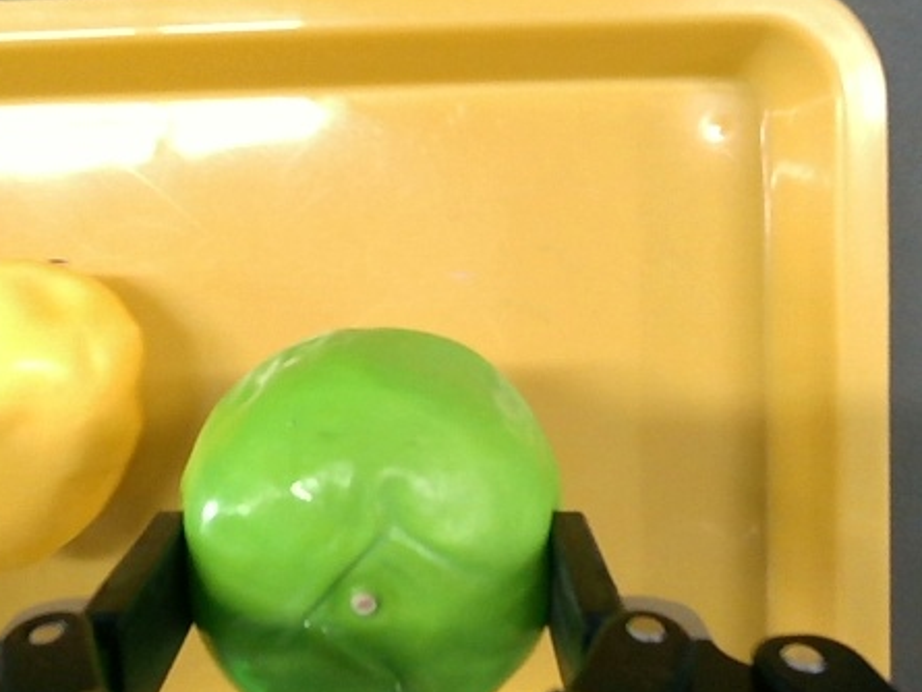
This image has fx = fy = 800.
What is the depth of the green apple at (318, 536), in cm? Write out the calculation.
True span ≈ 6.2 cm
Edges: (187, 536), (548, 536)
Span in pixels = 548 - 187 = 361 px
Distance = focal length · true span / span in pixels = 800 · 6.2 / 361 = 13.7 cm
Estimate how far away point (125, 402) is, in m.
0.229
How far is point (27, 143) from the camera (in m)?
0.266
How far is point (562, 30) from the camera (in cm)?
23.2
